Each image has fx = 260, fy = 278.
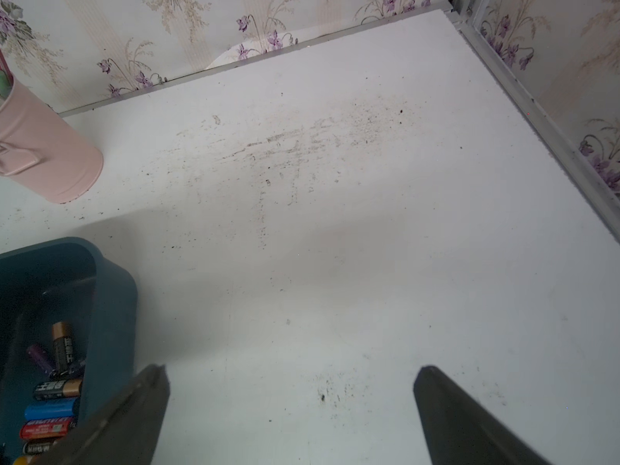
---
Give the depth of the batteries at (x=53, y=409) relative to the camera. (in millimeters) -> 230 millimeters.
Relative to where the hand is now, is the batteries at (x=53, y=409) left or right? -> The batteries at (x=53, y=409)? left.
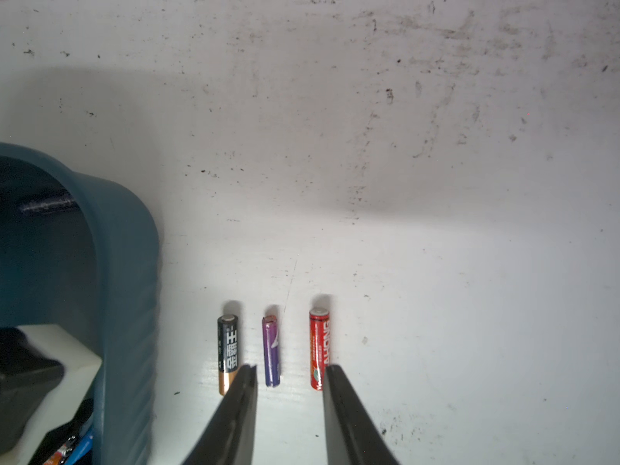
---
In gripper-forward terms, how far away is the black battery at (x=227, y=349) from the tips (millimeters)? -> 58 millimeters or so.
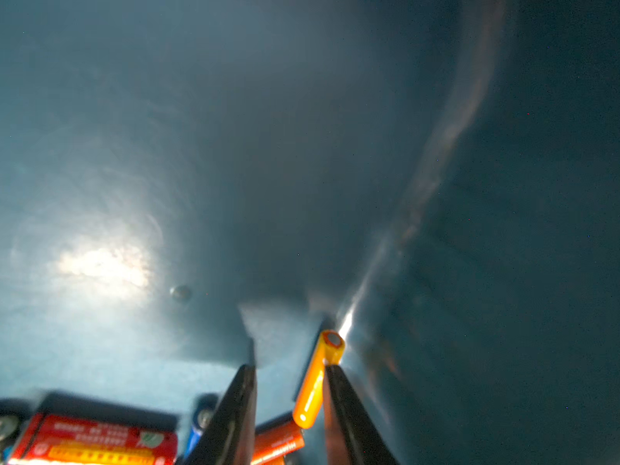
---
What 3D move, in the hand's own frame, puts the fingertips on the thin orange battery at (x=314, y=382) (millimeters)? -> 11 millimeters right, 7 millimeters down and 4 millimeters forward in the gripper frame.
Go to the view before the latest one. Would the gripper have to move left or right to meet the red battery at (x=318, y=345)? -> That's right.
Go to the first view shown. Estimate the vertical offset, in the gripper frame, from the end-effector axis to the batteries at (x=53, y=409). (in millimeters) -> Looks like 146 millimeters down.
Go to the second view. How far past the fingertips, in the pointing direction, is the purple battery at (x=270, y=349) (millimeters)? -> Roughly 60 millimeters ahead of the tips.
